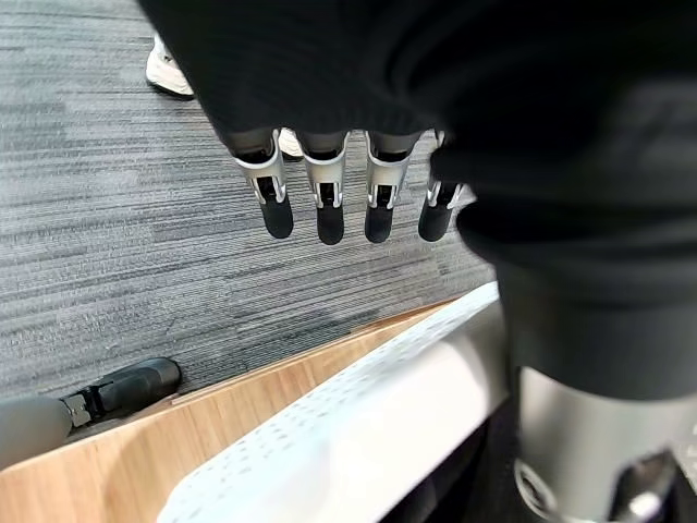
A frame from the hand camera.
**Find the distance between point 232,477 and the camera.
1: 11.4 centimetres
2: 6.9 centimetres**
2

**how far away is point 516,432 from the camera in this shot
1: 6.7 centimetres
2: 3.1 centimetres**
1

**How much more distant from the viewpoint is point 38,340 than point 464,398?
1: 19.4 centimetres
2: 41.7 centimetres**
2

**How far does the camera sit from point 549,453?
1: 6.2 centimetres
2: 0.6 centimetres
3: 1.3 centimetres
4: 2.8 centimetres**
1

**Quick one: depth of point 87,172?
1: 55.3 centimetres
2: 30.2 centimetres**
1

**is the camera less than 100 centimetres away from point 101,63
1: Yes
2: No**
1

**Estimate how far point 464,398 lies from point 232,477 in the physical scene.
1: 5.0 centimetres
2: 2.6 centimetres
3: 1.4 centimetres
4: 9.5 centimetres**
1

